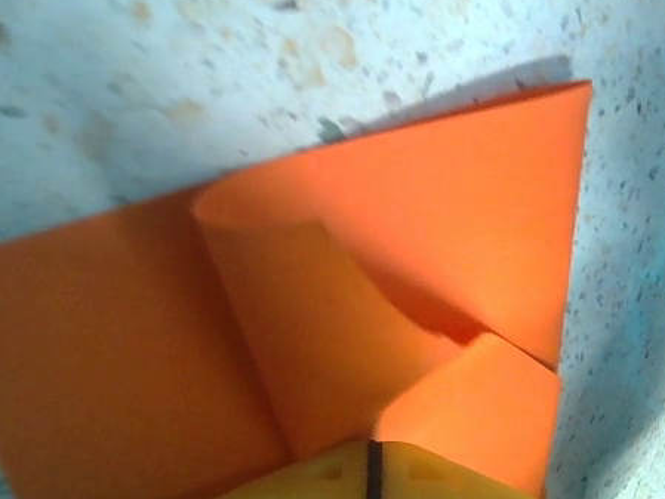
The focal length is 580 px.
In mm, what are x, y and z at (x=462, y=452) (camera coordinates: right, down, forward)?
(25, 40, 110)

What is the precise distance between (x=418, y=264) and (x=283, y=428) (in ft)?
0.100

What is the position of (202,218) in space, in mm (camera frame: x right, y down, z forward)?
(-14, -3, 63)

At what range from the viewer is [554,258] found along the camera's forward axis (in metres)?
0.111

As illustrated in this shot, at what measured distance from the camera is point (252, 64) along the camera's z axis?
63 millimetres

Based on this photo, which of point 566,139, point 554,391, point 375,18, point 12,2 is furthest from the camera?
point 554,391

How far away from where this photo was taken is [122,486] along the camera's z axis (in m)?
0.066

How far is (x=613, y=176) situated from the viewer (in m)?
0.121

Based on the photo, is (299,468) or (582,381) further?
(582,381)

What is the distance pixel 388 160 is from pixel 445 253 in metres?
0.020

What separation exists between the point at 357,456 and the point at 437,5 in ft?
0.209

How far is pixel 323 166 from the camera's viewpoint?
7.1 cm

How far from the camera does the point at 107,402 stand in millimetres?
63

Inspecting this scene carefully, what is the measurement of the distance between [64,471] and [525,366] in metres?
0.086

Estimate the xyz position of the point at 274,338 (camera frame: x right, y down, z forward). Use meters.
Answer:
(-0.007, 0.011, 0.073)

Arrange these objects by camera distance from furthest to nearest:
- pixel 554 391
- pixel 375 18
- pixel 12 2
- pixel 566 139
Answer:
pixel 554 391
pixel 566 139
pixel 375 18
pixel 12 2

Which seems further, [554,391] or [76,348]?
[554,391]

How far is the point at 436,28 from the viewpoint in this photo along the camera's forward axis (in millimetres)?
78

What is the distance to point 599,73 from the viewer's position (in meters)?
0.106

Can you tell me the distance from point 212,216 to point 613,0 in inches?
3.39

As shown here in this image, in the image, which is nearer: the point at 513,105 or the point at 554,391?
the point at 513,105

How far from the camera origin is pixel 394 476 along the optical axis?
76mm
